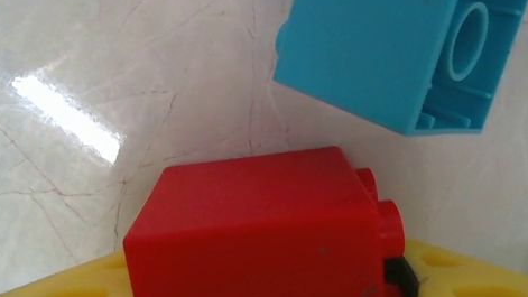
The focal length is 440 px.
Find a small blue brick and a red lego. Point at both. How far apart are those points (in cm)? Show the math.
Small blue brick: at (397, 34), depth ≈ 6.4 cm
Red lego: at (255, 254), depth ≈ 6.6 cm
Gap across the image ≈ 3.9 cm
Depth gap = 6.6 - 6.4 = 0.2 cm
Total distance = sqrt(gap across the image^2 + depth gap^2) = sqrt(3.9^2 + 0.2^2) = 3.9 cm
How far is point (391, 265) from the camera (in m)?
0.083
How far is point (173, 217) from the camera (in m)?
0.070
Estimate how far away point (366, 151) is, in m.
0.095
